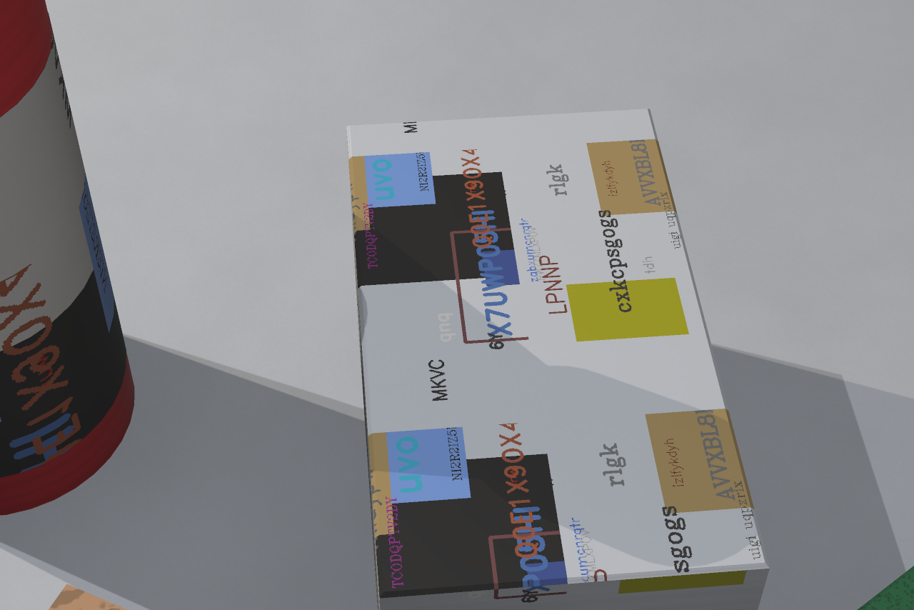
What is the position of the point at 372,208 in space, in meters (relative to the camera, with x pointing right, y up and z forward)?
(-0.019, 0.021, 0.346)

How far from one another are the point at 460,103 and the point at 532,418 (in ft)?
0.642

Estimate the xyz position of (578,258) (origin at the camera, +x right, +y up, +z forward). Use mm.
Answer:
(26, 10, 337)

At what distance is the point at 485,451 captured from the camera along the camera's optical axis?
30.3 centimetres

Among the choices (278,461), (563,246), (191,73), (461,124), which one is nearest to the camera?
(563,246)

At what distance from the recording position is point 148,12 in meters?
0.513

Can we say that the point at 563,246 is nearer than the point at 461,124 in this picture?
Yes

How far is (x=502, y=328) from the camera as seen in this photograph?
1.062ft

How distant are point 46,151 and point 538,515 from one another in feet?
0.410

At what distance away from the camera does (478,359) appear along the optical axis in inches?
12.52

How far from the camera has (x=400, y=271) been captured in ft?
1.095

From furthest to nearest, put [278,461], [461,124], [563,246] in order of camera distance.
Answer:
1. [278,461]
2. [461,124]
3. [563,246]

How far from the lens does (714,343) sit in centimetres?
42.2

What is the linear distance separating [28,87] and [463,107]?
7.64 inches

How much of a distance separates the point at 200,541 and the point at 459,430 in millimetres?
101

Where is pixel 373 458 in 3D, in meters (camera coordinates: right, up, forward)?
(-0.016, -0.029, 0.302)

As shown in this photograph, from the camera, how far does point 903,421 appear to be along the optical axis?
1.329ft

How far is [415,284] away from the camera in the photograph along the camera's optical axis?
0.331 meters

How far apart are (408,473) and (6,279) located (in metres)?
0.098

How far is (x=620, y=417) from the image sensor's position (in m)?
0.309

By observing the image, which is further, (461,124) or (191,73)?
(191,73)

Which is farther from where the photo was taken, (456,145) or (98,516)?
(98,516)

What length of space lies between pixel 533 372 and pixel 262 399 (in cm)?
11.3
